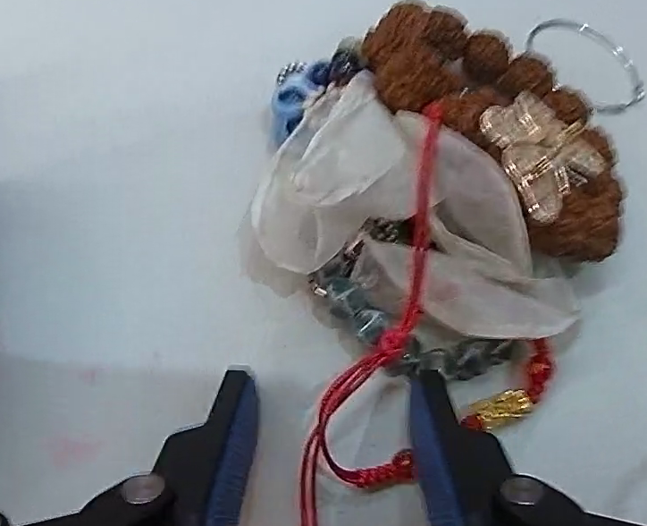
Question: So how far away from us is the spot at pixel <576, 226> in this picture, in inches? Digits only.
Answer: 5.0

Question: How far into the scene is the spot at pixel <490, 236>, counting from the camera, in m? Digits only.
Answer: 0.119

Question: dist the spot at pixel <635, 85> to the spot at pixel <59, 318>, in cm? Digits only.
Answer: 22.3

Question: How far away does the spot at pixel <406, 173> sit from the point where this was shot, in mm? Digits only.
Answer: 123

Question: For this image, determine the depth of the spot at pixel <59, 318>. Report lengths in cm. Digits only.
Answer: 12.9

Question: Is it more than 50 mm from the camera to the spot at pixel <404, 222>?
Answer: yep

